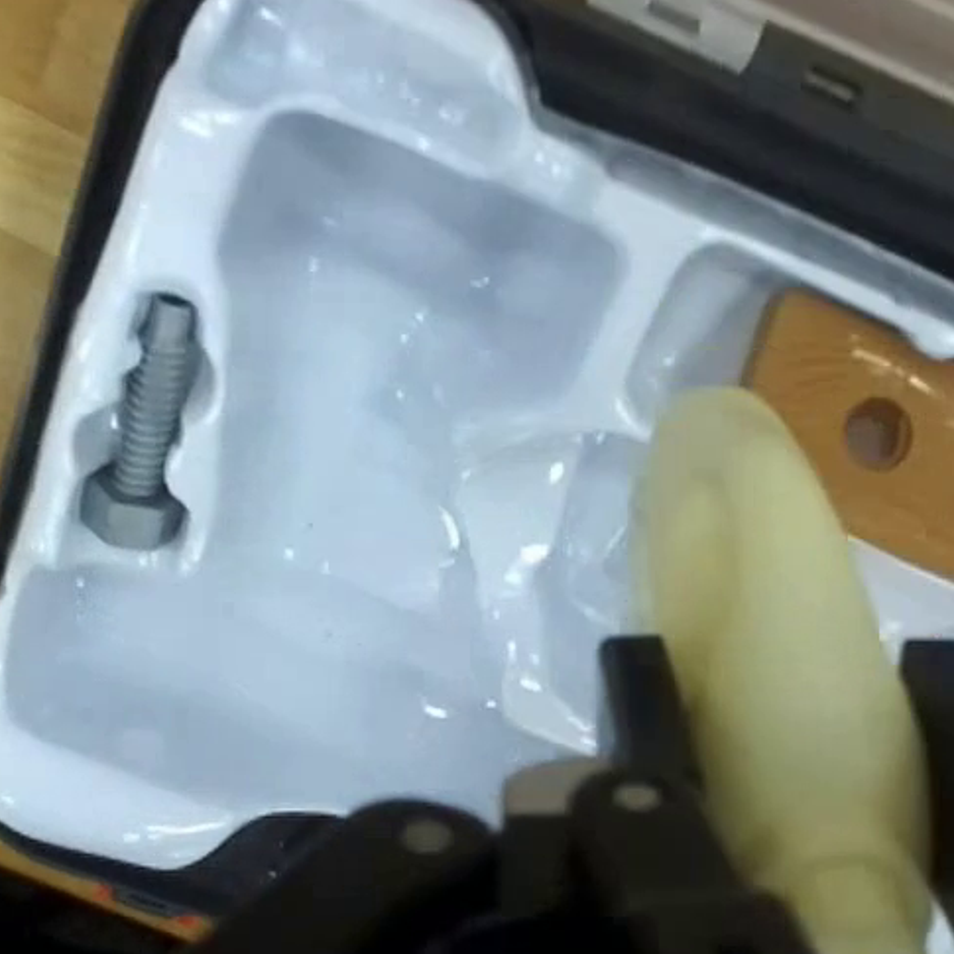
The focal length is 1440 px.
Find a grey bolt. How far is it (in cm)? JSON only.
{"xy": [126, 502], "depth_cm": 27.7}
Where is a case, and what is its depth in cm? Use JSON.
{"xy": [477, 168], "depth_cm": 25.7}
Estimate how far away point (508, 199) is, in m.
0.262
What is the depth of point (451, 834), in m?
0.119
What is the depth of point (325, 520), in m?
0.297
